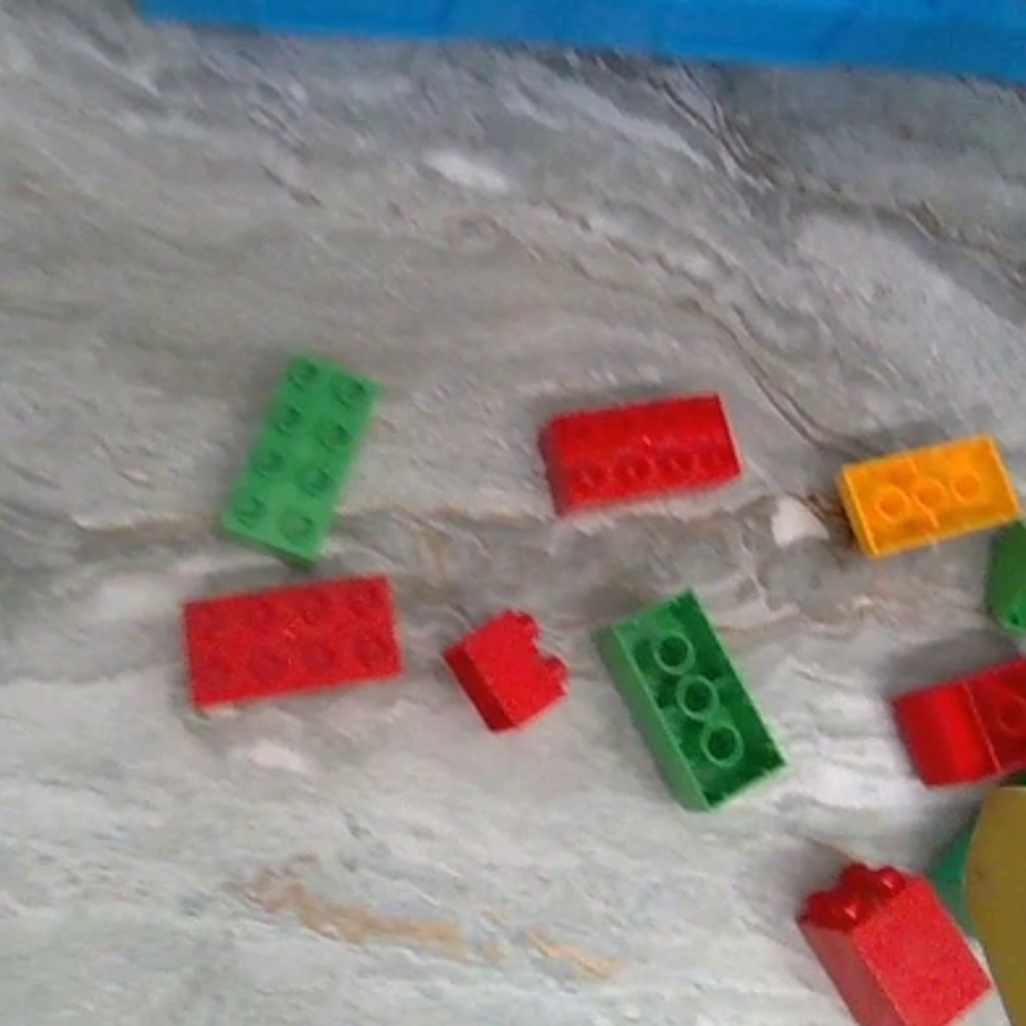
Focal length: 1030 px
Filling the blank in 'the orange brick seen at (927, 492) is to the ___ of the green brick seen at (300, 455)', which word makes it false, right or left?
left
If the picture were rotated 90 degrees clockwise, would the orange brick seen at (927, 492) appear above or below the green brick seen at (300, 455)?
below
